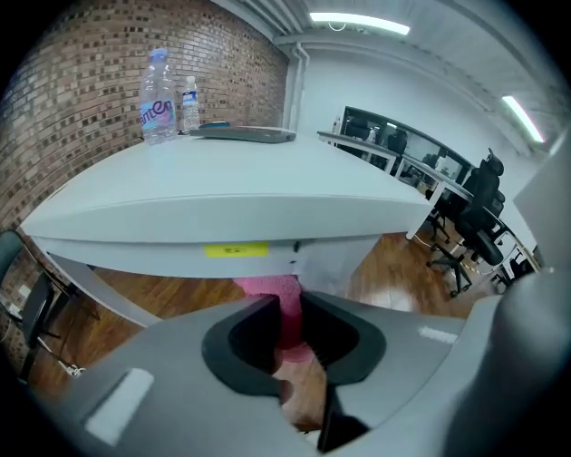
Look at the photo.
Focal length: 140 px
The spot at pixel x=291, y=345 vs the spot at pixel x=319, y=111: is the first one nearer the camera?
yes
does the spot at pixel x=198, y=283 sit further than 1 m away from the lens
no
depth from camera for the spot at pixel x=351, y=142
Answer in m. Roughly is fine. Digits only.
1.1
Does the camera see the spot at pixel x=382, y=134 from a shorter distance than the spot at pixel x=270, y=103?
yes
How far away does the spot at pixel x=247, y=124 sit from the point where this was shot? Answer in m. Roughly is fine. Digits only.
1.9
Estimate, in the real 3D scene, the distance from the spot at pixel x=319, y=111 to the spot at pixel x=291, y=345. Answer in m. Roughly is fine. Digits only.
3.3
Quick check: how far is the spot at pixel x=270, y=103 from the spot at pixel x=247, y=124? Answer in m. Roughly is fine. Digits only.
0.8
